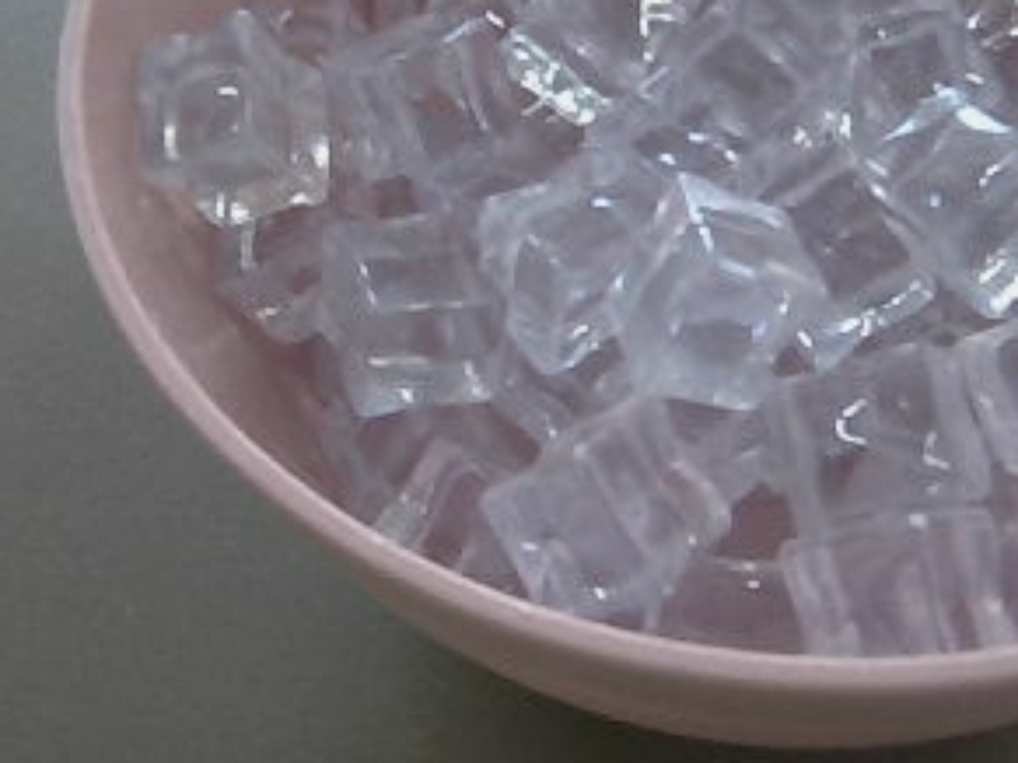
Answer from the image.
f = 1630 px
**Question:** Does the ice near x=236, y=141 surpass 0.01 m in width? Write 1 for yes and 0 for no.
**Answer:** 1

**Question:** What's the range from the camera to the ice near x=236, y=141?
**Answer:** Roughly 9.5 in.

